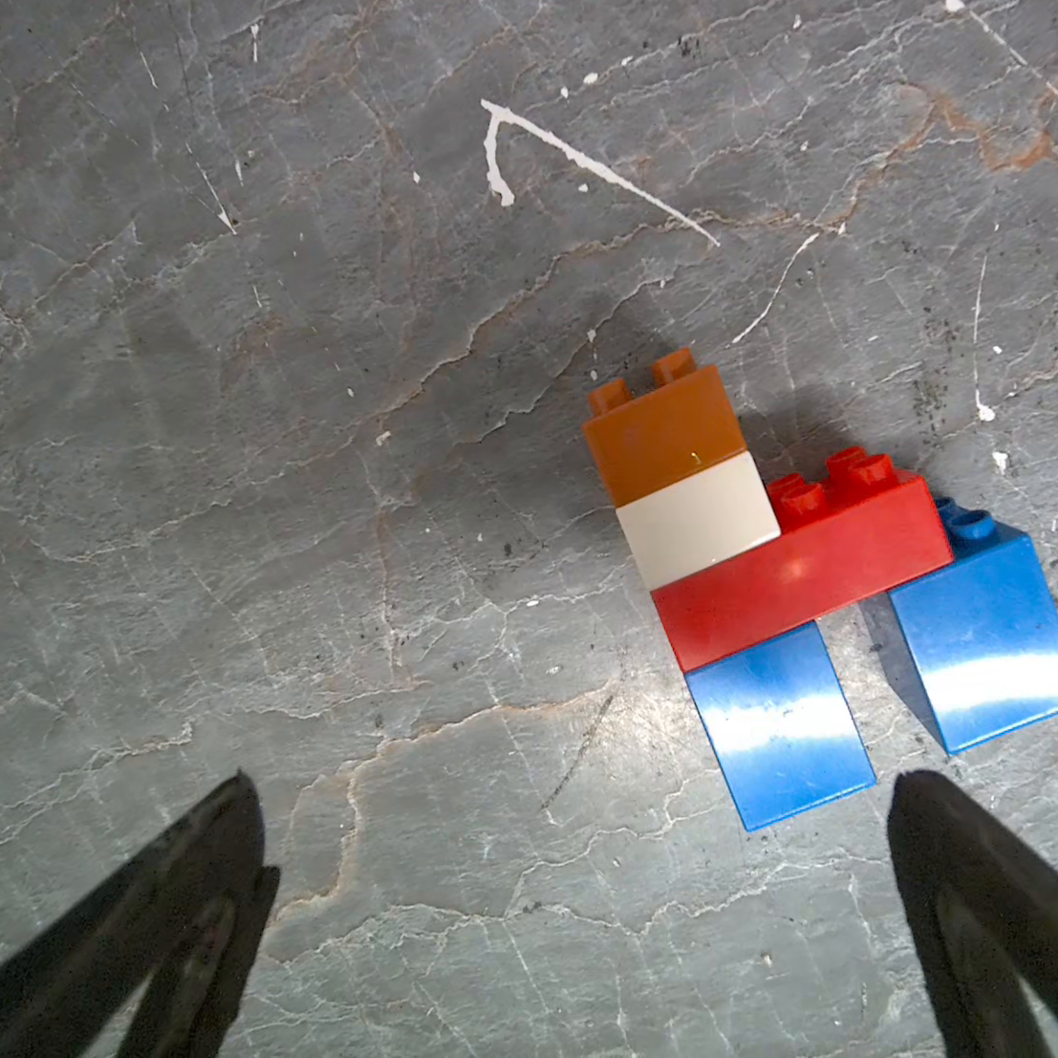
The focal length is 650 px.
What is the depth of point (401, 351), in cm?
17.1
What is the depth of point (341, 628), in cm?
18.1
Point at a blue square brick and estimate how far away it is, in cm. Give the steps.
Position in the image: (978, 614)
Endpoints: (905, 641), (1049, 588)
Apparent span = √((1049 − 905)² + (641 − 588)²) = 153 px
Physical span ≈ 3.1 cm
Depth = focal length × physical span / apparent span = 650 × 3.1 / 153 = 13.2 cm
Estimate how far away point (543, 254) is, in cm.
16.6
